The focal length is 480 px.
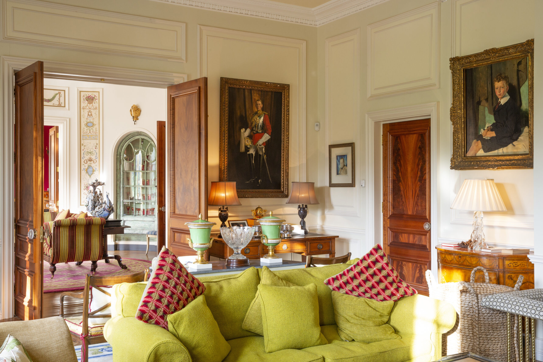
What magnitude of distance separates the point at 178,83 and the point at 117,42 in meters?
0.79

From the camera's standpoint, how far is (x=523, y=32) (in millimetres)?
4434

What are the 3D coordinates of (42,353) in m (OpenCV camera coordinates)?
(-0.95, 0.72, 2.02)

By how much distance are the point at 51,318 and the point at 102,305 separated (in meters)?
1.06

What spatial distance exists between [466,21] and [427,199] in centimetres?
188

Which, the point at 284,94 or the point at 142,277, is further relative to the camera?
the point at 284,94

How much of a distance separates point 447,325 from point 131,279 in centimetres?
199

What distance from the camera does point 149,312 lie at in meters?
2.53

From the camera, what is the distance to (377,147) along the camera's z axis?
19.3ft

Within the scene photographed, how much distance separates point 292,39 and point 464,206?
10.7ft

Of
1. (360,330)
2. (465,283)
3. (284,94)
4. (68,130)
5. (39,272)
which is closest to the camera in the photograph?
(360,330)

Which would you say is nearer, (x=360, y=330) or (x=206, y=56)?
(x=360, y=330)

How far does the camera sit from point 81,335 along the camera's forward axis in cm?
303

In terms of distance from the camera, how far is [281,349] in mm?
2807

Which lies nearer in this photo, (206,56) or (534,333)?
(534,333)

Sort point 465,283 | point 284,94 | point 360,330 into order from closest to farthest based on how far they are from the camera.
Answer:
point 360,330 < point 465,283 < point 284,94

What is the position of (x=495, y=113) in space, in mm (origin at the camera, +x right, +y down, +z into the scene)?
(2150, -649, 4645)

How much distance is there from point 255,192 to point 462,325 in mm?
3178

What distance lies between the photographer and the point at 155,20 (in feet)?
18.4

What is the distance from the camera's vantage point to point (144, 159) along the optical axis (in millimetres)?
9992

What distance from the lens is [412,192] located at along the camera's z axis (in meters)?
5.52

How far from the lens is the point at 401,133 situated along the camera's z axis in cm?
566

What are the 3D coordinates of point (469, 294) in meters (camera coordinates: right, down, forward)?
(1.47, 0.84, 3.59)
